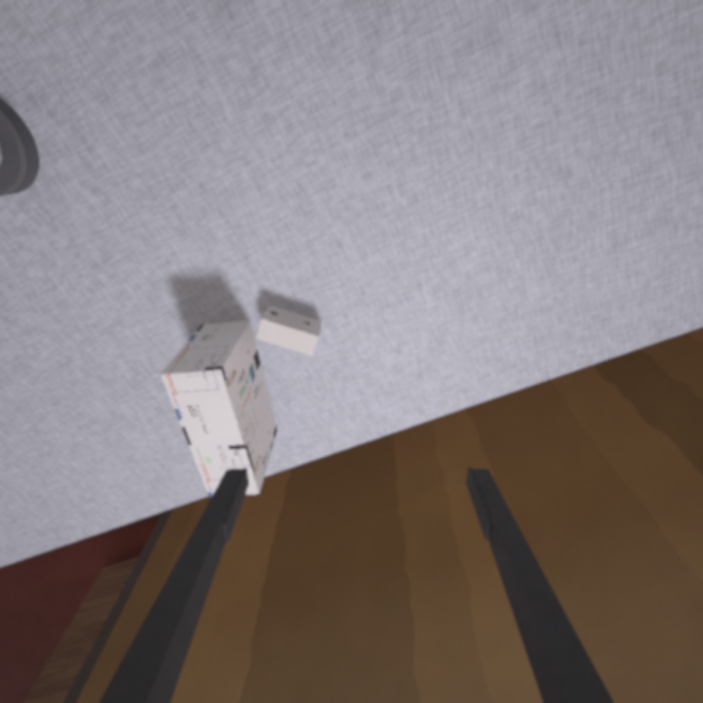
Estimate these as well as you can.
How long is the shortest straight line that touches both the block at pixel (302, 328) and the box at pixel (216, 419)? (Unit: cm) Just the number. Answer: 1.5
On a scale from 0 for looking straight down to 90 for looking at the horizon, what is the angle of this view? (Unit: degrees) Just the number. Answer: 29
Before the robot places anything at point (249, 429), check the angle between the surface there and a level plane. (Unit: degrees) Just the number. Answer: 90
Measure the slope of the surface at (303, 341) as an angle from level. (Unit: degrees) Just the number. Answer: 1
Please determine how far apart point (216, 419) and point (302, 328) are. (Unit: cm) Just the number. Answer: 12.7
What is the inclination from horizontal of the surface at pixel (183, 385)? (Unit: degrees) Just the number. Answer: 0
